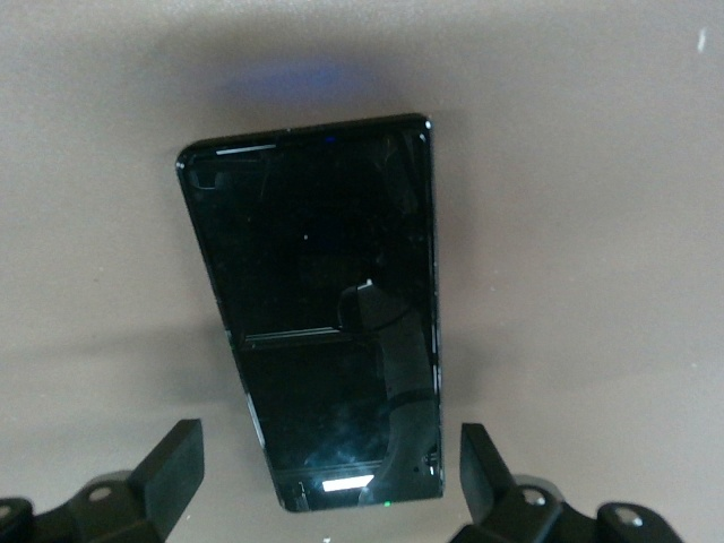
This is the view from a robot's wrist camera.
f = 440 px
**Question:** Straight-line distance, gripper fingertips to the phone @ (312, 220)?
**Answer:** 8.4cm

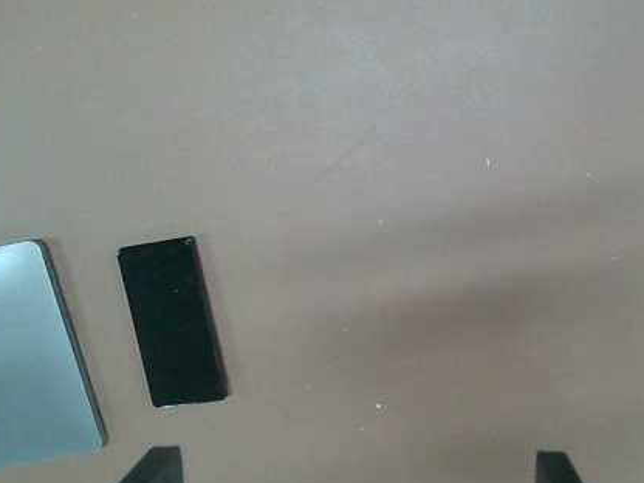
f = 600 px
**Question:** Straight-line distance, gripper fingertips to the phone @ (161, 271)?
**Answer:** 44.1cm

